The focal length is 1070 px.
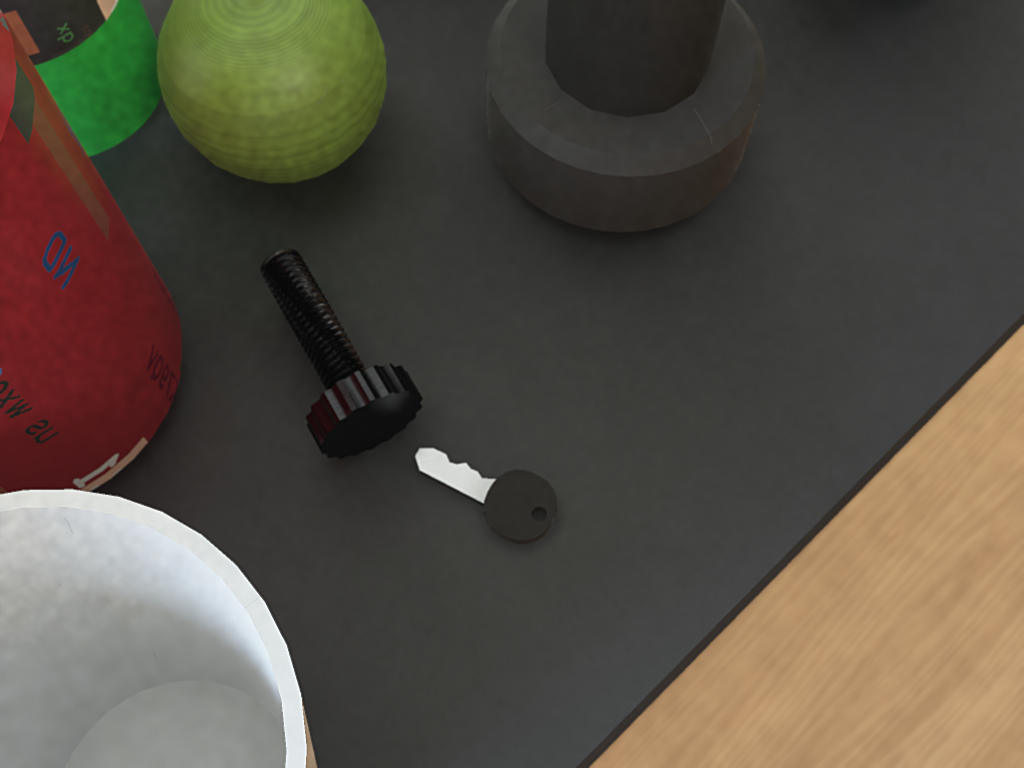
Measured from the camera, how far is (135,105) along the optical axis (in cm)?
31.7

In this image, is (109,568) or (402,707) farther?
(402,707)

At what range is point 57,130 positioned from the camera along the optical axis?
0.21 metres

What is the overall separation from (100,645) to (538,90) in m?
0.17

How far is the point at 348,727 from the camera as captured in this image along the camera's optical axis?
9.95 inches

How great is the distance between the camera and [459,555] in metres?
0.27

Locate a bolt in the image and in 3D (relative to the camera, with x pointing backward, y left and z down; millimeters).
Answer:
[351,392], at (-258, 39, 2)

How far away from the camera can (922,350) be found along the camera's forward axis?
294 millimetres

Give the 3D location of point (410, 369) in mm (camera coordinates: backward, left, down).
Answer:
(-291, 28, -4)

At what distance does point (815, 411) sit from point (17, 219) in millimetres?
198

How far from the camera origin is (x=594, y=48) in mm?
263

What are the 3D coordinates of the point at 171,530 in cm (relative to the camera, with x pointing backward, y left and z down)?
(-17.3, 5.5, 2.4)

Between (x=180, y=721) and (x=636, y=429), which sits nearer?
(x=180, y=721)

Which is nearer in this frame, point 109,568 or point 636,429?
point 109,568

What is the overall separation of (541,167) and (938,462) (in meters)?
0.75

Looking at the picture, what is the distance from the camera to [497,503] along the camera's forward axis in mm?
271

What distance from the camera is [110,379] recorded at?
246mm

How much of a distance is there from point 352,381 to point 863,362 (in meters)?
0.14
